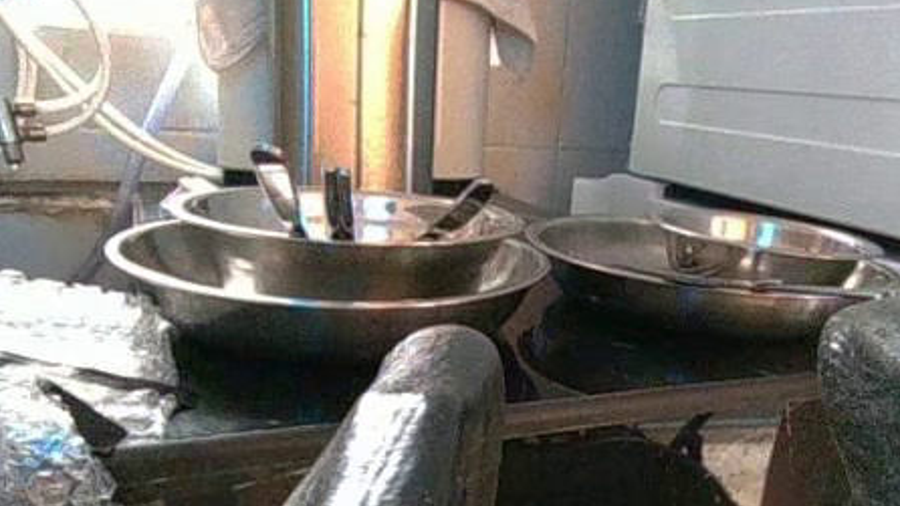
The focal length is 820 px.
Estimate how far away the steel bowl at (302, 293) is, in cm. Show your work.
True size ~ 13.8 cm
Edges: (138, 285), (517, 305)
Apparent size = sqrt((517 - 138)**2 + (305 - 285)**2) = 380 px
Depth = focal length * true size / apparent size = 820 * 13.8 / 380 = 29.8 cm
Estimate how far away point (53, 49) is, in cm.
61.2
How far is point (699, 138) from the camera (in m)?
0.628
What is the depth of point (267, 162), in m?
0.309
